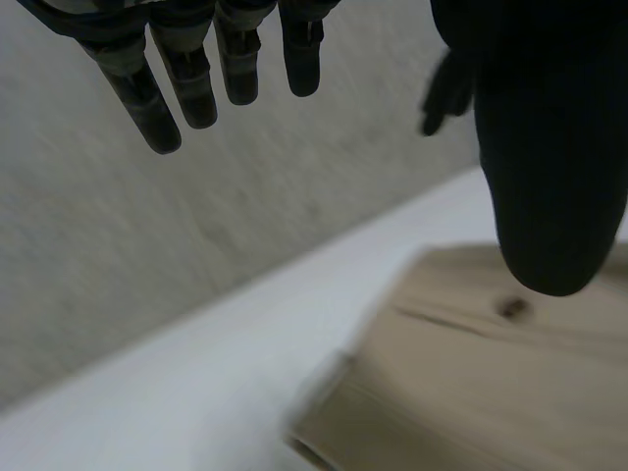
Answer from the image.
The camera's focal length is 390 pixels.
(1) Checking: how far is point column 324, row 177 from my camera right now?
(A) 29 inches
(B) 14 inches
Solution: (A)
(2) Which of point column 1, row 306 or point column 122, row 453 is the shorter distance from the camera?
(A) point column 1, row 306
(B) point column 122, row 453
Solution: (B)
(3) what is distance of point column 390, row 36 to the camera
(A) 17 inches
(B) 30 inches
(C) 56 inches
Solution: (B)
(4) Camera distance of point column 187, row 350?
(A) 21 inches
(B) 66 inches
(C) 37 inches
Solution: (A)
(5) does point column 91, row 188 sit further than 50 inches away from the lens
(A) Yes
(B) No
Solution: (B)
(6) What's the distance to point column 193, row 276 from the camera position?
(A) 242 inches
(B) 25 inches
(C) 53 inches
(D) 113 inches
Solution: (B)
